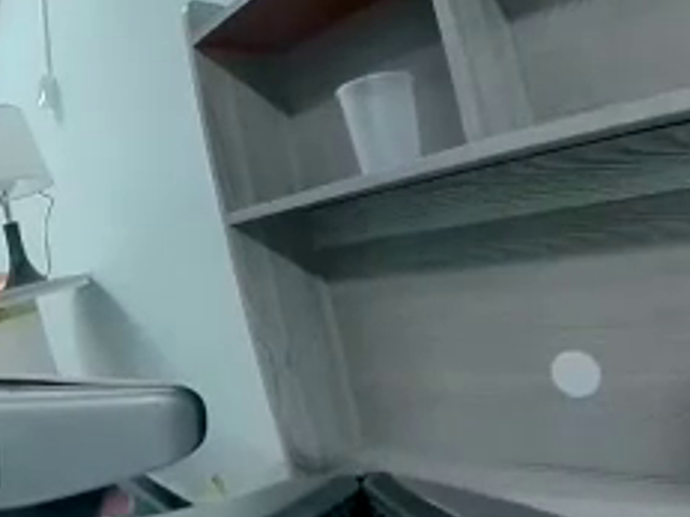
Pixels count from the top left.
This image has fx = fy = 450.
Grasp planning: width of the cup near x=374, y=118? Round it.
0.06 meters
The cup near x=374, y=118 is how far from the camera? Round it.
0.36 meters
